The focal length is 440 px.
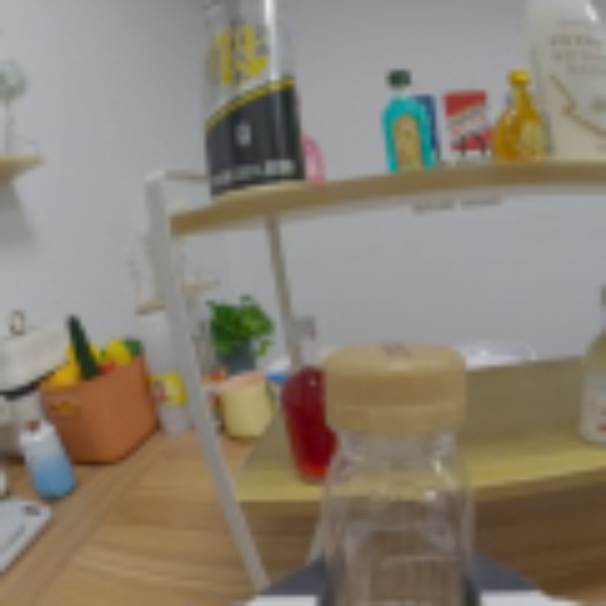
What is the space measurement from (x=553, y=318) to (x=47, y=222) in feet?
6.973

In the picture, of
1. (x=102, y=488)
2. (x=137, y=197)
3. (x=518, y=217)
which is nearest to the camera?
(x=102, y=488)

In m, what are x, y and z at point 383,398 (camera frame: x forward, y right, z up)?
(0.086, 0.016, -0.019)

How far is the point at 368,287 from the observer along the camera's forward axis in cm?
208.4

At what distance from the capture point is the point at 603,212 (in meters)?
1.732

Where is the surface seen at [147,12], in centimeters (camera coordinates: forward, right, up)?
(144.5, -72.6, 123.3)

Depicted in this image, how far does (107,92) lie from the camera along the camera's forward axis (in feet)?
4.156

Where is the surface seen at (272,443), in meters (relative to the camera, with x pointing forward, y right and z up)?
(0.320, -0.025, -0.105)

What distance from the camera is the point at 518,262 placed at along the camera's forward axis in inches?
74.31

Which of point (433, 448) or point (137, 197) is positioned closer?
point (433, 448)

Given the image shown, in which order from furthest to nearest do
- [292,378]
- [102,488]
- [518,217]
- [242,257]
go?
[242,257] → [518,217] → [102,488] → [292,378]

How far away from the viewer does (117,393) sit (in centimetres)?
68.2

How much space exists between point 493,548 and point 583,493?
5.23 inches

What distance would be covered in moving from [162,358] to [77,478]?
26.6 cm

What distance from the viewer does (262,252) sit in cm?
217.5

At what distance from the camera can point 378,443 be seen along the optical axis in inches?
3.56

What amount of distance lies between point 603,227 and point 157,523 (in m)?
2.165

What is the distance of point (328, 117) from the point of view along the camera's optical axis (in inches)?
77.84

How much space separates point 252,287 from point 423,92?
1271mm

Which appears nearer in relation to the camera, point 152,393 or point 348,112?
point 152,393

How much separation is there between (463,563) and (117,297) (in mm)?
1397

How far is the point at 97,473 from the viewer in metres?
0.645

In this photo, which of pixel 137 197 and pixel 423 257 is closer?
pixel 137 197
